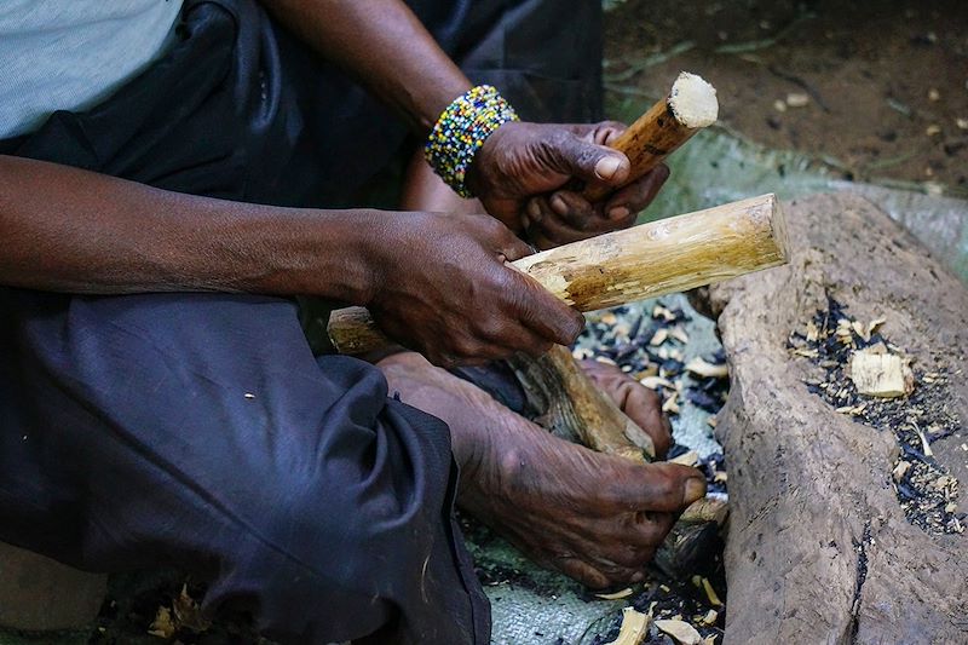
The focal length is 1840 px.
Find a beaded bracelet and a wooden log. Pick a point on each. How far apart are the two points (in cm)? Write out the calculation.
Beaded bracelet: at (465, 133), depth ≈ 118.3 cm
Wooden log: at (633, 263), depth ≈ 101.5 cm
Gap across the image ≈ 13.0 cm
Depth gap = 118.3 − 101.5 = 16.8 cm
Distance = √(gap across the image² + depth gap²) = √(13.0² + 16.8²) = 21.2 cm
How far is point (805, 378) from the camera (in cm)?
115.9
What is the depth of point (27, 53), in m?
0.99
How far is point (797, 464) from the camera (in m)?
1.08
